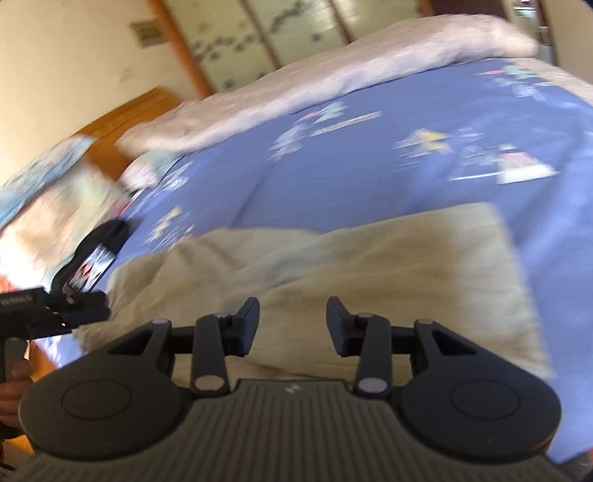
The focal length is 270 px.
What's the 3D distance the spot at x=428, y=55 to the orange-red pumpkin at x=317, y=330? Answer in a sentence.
I don't see any orange-red pumpkin in this image.

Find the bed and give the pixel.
x=334, y=174

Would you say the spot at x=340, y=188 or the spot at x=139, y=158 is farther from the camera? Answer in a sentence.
That would be the spot at x=139, y=158.

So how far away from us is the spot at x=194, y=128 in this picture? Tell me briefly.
Estimated at 1173 mm.

